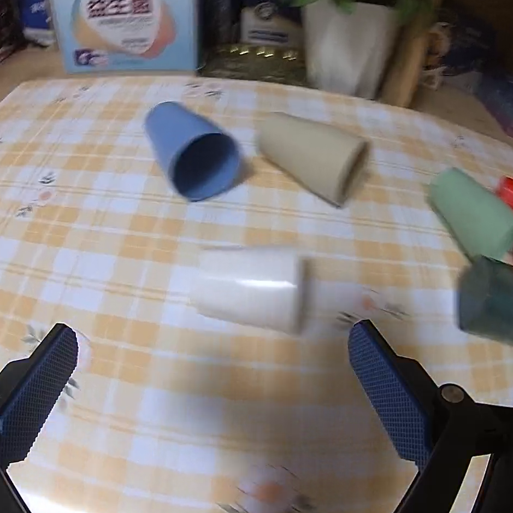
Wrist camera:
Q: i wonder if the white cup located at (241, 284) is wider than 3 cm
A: Yes
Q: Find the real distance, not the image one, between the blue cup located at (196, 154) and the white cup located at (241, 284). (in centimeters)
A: 17.1 cm
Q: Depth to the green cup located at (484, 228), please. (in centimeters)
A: 23.8 cm
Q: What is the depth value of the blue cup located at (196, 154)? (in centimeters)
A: 33.2 cm
